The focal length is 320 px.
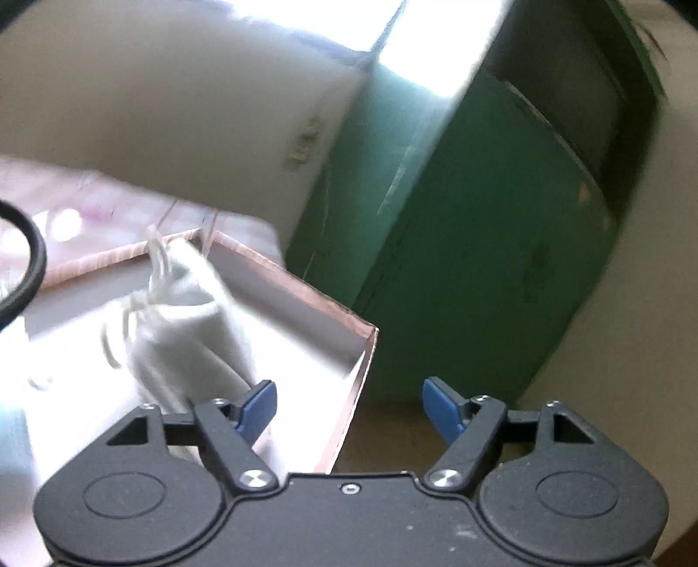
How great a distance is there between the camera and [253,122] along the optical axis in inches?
34.01

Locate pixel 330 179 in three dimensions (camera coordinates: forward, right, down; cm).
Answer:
(93.7, -7.5, -39.3)

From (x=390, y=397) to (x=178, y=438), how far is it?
75.7 cm

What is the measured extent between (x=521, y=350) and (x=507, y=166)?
56.0cm

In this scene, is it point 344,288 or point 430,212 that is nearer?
point 430,212

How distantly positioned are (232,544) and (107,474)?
0.033 metres

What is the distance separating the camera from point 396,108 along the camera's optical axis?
0.660 m

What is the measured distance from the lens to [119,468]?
0.163 ft

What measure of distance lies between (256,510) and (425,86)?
75.0 cm

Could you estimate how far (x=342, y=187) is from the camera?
839 mm

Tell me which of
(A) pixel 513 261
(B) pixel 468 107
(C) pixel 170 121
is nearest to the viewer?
(B) pixel 468 107

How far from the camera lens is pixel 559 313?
847mm

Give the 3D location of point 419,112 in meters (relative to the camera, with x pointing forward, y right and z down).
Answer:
(0.569, 0.132, -0.400)

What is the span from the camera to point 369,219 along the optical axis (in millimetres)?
655

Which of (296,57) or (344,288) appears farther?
(296,57)

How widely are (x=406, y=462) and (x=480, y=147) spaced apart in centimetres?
78.4

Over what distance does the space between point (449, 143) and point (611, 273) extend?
2.663 feet

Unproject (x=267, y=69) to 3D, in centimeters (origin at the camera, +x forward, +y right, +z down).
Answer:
(78.2, -27.0, -74.0)

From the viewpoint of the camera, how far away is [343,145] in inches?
35.92

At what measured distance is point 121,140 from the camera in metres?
0.728

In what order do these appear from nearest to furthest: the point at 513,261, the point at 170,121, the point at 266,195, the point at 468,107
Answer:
1. the point at 468,107
2. the point at 513,261
3. the point at 170,121
4. the point at 266,195

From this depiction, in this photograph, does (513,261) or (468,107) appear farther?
(513,261)

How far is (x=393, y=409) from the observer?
2.783 feet
